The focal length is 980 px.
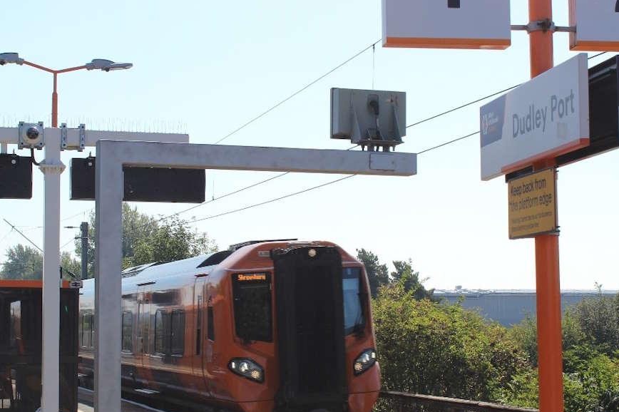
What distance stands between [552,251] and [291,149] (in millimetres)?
1812

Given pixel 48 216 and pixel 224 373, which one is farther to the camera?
pixel 224 373

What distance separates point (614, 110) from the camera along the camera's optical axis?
5878 millimetres

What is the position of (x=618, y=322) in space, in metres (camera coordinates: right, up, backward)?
(19.67, -7.42, -61.84)

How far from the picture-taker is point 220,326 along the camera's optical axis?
16.4 meters

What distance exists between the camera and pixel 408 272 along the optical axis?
75.4 feet

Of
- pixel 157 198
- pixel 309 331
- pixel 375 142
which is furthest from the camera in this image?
pixel 309 331

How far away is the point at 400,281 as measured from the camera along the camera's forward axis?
22.3 meters

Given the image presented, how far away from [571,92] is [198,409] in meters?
13.3

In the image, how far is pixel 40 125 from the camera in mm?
9307

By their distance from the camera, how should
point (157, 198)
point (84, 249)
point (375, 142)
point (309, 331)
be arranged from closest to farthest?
1. point (375, 142)
2. point (157, 198)
3. point (309, 331)
4. point (84, 249)

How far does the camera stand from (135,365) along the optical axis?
2212cm

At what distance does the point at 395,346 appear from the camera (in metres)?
20.2

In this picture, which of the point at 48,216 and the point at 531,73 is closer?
the point at 531,73

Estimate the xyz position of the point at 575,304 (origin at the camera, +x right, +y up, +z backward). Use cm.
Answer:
(1845, -684, -6737)

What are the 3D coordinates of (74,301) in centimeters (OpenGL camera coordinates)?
(-347, -142, -1434)

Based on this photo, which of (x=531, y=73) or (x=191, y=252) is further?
(x=191, y=252)

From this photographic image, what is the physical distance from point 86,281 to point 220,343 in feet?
49.9

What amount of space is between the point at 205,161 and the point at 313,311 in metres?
10.6

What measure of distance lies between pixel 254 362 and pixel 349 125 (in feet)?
32.5

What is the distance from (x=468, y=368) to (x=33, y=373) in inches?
374

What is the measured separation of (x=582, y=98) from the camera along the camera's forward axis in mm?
5782

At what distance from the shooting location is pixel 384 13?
673cm
